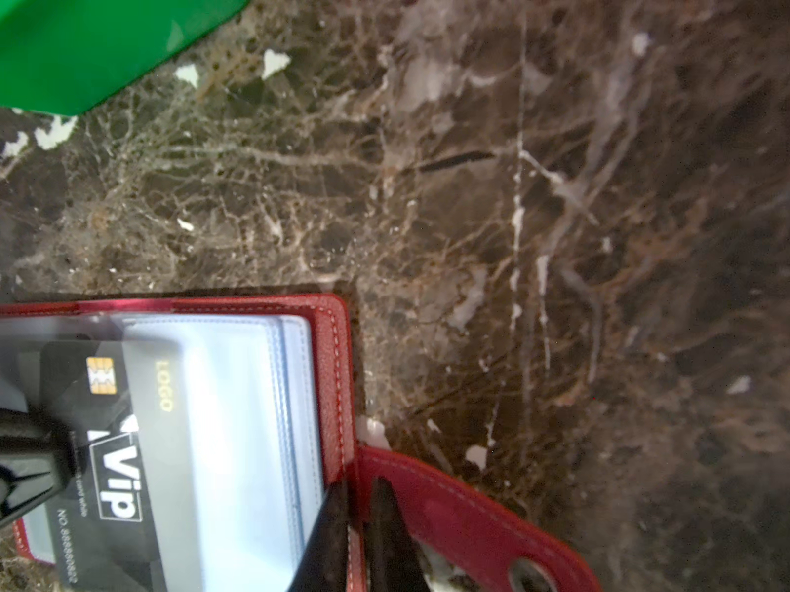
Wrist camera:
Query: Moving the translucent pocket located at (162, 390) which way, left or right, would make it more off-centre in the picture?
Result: left
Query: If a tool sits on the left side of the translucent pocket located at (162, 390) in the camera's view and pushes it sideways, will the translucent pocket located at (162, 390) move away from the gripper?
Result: no
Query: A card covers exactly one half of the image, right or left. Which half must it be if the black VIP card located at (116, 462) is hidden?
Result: left
